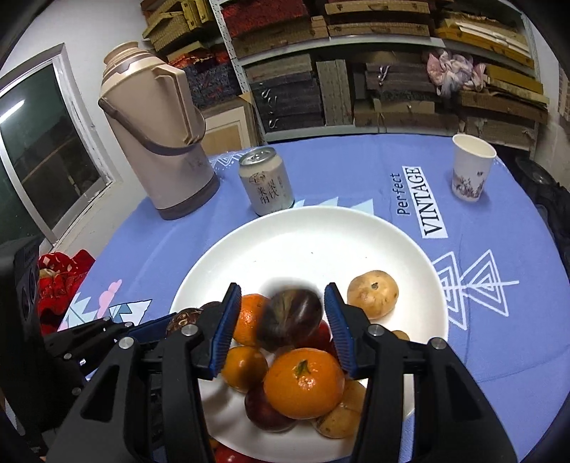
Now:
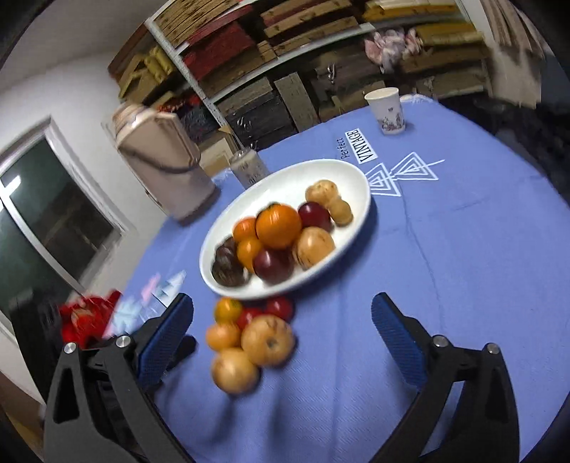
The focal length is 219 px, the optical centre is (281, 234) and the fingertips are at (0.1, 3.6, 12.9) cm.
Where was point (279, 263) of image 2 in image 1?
[283, 419]
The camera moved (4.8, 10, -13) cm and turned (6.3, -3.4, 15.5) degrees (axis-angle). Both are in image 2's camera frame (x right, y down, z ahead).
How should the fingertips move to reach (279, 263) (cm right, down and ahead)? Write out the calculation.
Same point in image 1: (283, 419)
Lens distortion: too large to triangulate
Depth by eye ≈ 22.3 cm
Right of the camera = (x - centre x) * depth / focal length = (279 - 281) * 22.3 / 219 = -0.2 cm
Down from the camera = (y - centre y) * depth / focal length = (263 - 234) * 22.3 / 219 = 3.0 cm
From the fingertips = (right, down, depth) - fingertips = (-0.2, 3.0, 22.3) - (0.1, 3.6, 12.9) = (-0.3, -0.6, 9.4) cm
Between the fingers? no
